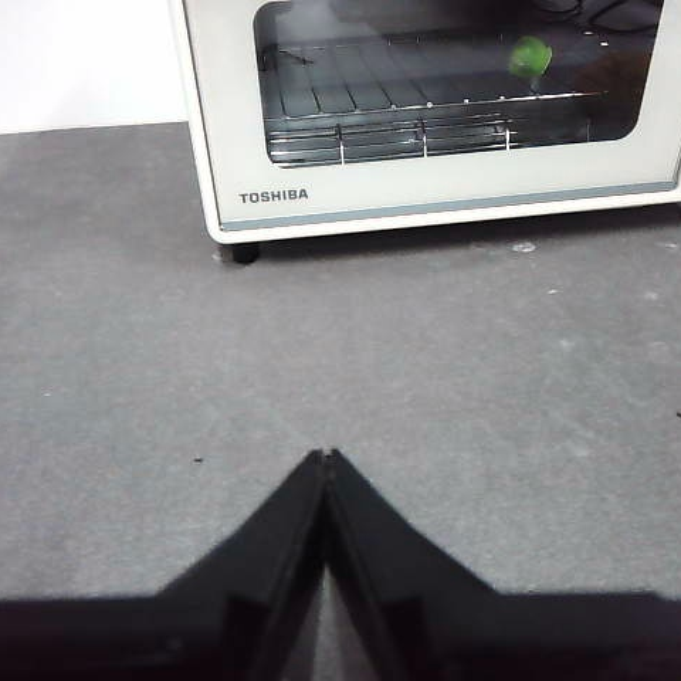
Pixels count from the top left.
Q: In the real world, how wide is the eggplant? Roughly is fine.
A: About 1 inch.
Q: Let me know the depth of the eggplant. Roughly is fine.
A: About 14 inches.
